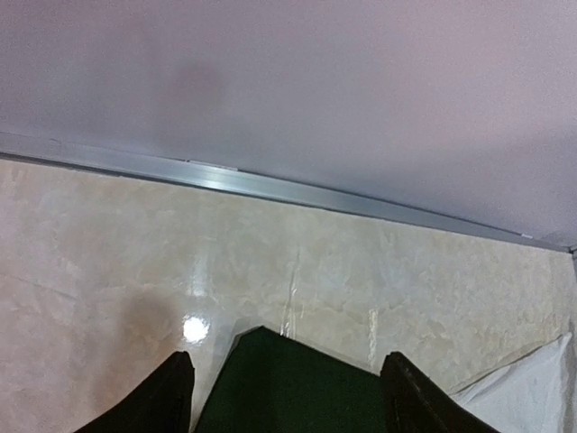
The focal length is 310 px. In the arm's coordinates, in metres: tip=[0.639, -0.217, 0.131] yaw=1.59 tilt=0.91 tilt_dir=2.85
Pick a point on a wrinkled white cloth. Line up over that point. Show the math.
Wrinkled white cloth: pixel (526, 397)
Going straight down, the gripper lands at: (222, 352)
Offset right in the picture ≈ 0.413 m
Offset up in the picture ≈ -0.114 m
Picture right, in the arm's axes = (cos(yaw), sin(yaw)) = (cos(1.59), sin(1.59)) = (-0.019, 1.000)
Picture up, in the arm's axes = (-sin(yaw), cos(yaw)) = (-1.000, -0.019)
Move = offset right × picture right + offset up × picture up = 0.413 × (-0.019, 1.000) + (-0.114) × (-1.000, -0.019) = (0.106, 0.415) m
New position = tip + move = (0.639, -0.217) + (0.106, 0.415) = (0.745, 0.198) m
Distance to move = √(0.106² + 0.415²) = 0.428 m
Already lined up (within 0.02 m)? 0.428 ≥ 0.02, so no
